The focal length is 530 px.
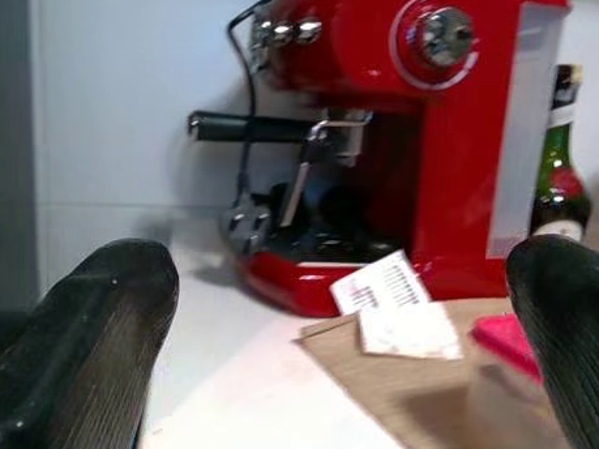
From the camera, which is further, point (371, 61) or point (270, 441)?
point (371, 61)

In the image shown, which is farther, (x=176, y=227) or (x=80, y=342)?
(x=176, y=227)

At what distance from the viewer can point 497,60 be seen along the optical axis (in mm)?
422

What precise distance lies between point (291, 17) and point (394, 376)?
0.28 metres

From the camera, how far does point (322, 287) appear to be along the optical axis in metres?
0.42

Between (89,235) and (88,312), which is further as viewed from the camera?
(89,235)

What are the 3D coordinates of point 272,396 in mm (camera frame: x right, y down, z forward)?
(-16, 99, 310)

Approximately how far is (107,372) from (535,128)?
0.45 m

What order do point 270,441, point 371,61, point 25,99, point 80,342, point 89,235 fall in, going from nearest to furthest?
point 80,342 → point 270,441 → point 371,61 → point 25,99 → point 89,235

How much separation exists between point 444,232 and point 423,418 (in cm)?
19.0

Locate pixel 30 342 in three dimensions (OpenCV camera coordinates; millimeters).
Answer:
(-32, 14, 64)

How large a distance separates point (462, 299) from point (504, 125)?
0.15 meters

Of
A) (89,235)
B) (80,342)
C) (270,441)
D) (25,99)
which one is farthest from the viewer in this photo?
(89,235)

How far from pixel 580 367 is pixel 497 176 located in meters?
0.40

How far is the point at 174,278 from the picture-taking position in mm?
95

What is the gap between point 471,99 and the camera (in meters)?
0.43

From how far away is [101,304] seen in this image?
0.230 feet

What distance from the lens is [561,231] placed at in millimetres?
580

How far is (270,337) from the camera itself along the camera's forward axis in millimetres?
388

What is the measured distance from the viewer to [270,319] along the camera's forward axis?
0.42m

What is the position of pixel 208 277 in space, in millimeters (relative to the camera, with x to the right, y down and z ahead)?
(-85, 50, 500)

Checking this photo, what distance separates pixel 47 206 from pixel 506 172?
481 mm

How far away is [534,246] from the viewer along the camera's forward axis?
9.5 centimetres
